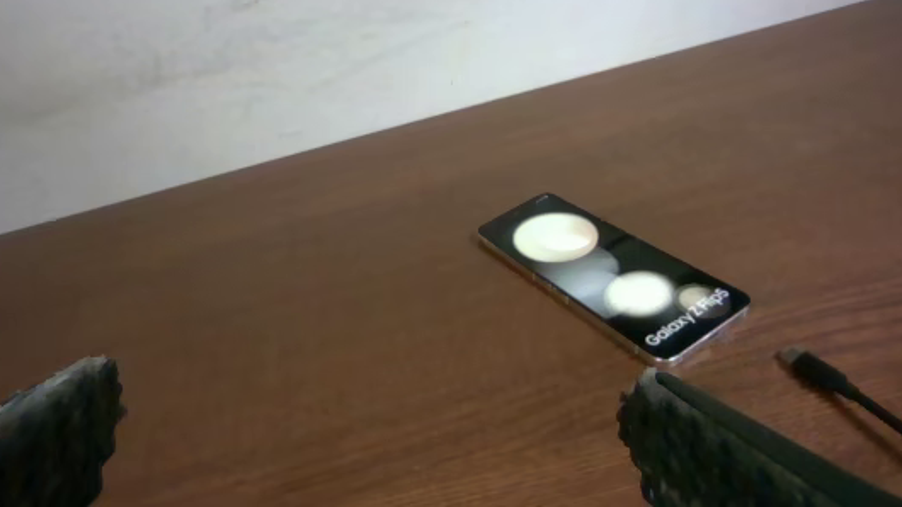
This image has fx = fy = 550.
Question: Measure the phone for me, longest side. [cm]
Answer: Around 16.5 cm

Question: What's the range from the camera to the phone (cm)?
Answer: Around 31.1 cm

